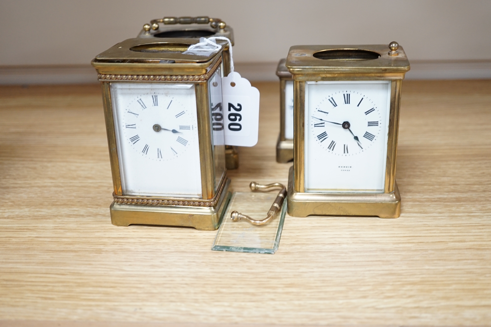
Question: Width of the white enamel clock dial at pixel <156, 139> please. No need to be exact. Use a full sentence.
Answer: For the white enamel clock dial at pixel <156, 139>, the width is 50 mm.

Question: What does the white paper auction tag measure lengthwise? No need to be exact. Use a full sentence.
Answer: The true length of the white paper auction tag, not its pixel size, is 49 mm.

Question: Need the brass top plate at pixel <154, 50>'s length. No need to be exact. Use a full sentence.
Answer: The real-world length of the brass top plate at pixel <154, 50> comes to approximately 81 mm.

